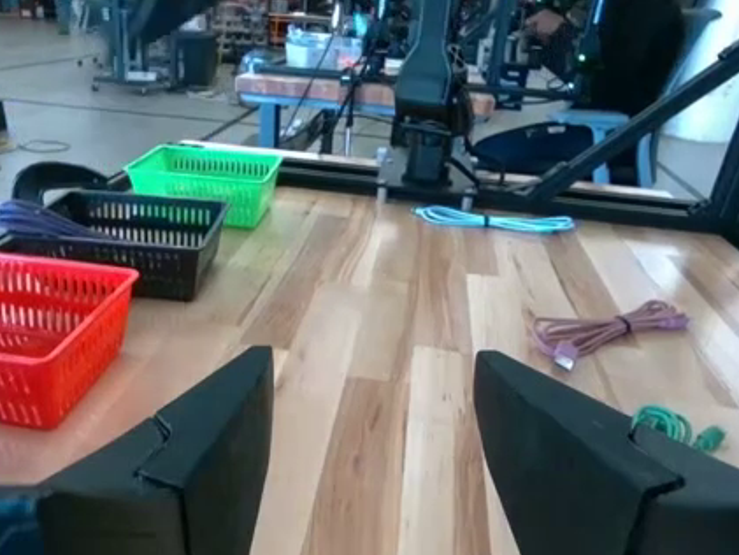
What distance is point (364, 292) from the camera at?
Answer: 50.4 cm
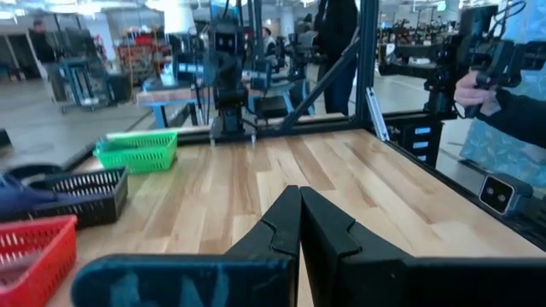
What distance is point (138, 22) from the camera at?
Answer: 431.6 cm
